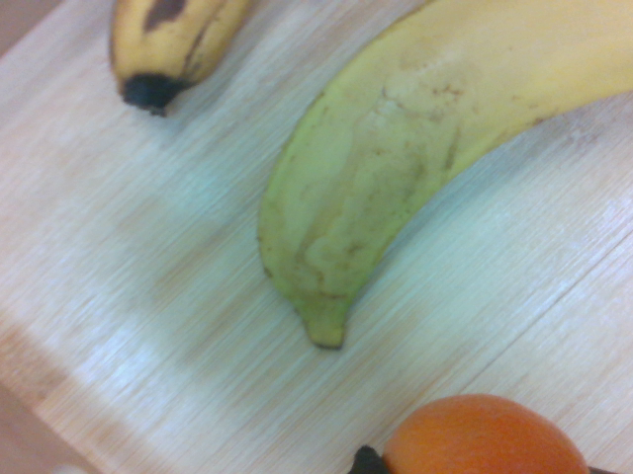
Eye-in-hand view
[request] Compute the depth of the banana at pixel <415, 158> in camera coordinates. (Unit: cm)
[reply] That's 19.1cm.
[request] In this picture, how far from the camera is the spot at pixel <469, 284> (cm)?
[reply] The depth is 24.8cm.
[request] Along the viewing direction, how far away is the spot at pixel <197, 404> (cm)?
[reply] It's roughly 25.1cm from the lens.
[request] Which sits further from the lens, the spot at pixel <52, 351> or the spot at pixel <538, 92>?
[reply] the spot at pixel <52, 351>
